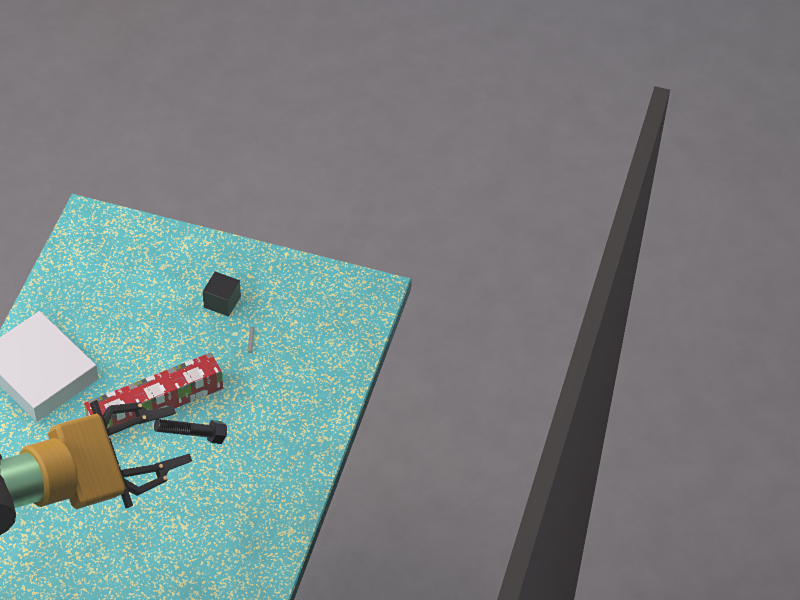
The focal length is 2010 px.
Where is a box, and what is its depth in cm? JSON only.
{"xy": [42, 366], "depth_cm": 275.6}
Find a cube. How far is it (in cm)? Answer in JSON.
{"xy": [221, 293], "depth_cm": 283.4}
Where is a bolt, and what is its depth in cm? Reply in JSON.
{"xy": [210, 431], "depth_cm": 240.1}
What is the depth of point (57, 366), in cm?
275.7
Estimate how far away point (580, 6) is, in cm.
459.9
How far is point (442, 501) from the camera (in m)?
3.781
